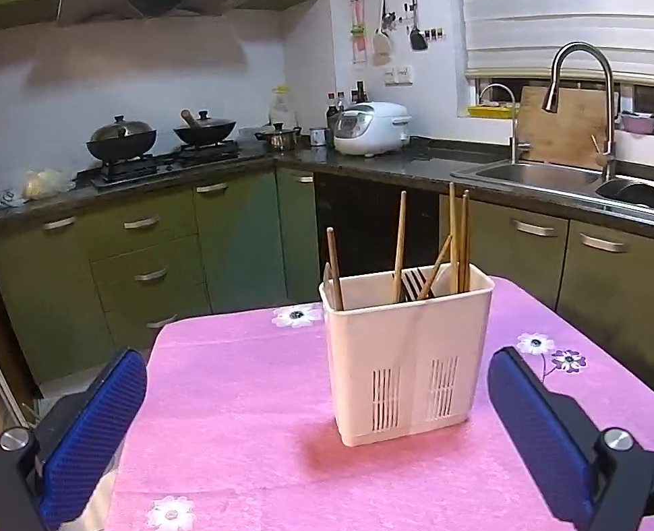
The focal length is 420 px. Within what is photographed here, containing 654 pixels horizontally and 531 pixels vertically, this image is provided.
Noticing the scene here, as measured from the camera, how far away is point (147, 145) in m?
1.61

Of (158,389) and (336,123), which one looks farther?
(336,123)

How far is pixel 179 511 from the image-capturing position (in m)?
0.30

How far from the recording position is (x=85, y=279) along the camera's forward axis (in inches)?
55.47

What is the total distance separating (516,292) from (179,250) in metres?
1.35

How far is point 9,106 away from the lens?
1413 mm

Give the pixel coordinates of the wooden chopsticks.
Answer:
(400, 237)

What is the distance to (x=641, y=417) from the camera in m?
0.34

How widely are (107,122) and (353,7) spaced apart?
1.38m

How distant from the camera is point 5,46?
1304 millimetres

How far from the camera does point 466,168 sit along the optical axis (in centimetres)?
129.3

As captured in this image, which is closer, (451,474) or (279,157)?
(451,474)

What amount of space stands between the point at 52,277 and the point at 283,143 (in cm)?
126.7

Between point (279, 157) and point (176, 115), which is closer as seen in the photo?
point (279, 157)

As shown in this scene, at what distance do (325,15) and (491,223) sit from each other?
1554 mm

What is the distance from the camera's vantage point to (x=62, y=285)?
135.2 centimetres

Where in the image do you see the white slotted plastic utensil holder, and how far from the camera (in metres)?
(406, 354), 0.338 metres

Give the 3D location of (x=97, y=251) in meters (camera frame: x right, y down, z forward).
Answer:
(-0.871, -0.041, 1.409)

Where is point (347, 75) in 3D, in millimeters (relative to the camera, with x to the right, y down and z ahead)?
(111, -982, 1991)
